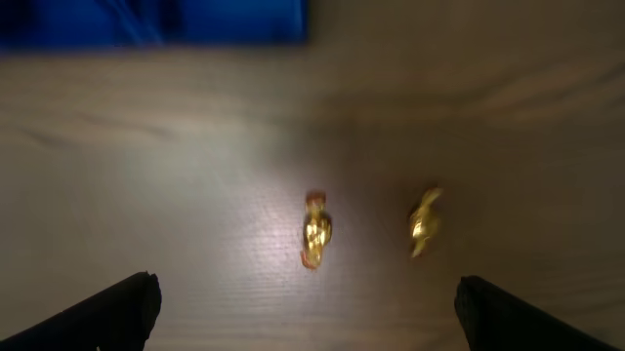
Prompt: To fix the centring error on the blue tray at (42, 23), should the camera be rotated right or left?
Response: left

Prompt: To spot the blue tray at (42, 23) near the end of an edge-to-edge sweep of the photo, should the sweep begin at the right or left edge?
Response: right

